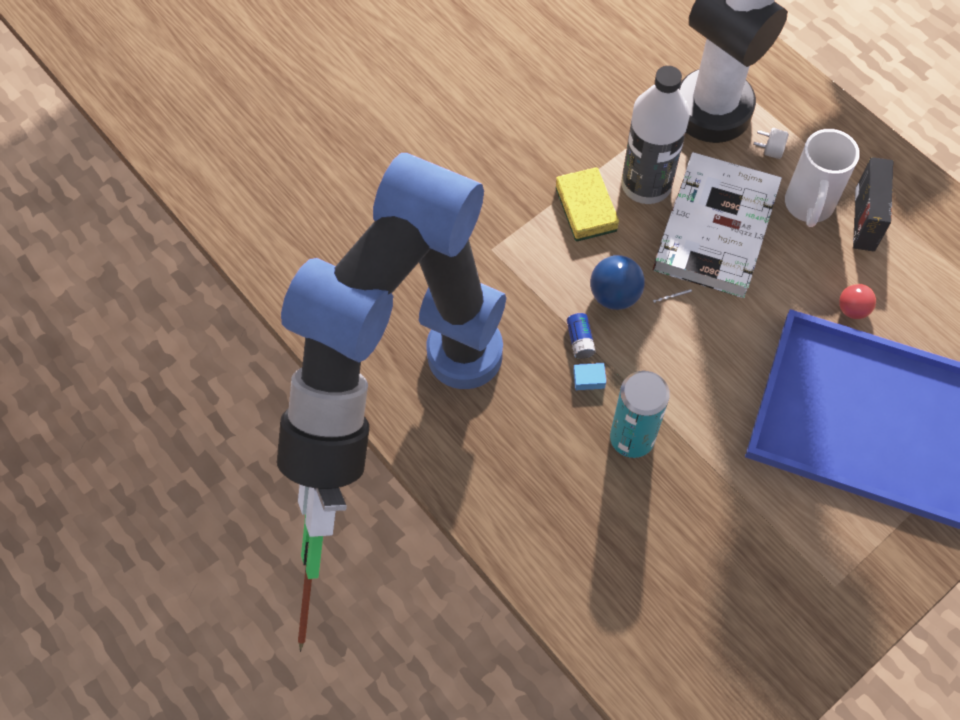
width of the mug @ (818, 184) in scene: 0.06 meters
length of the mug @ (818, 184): 0.12 meters
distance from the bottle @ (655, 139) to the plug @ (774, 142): 0.22 meters
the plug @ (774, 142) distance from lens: 1.52 meters
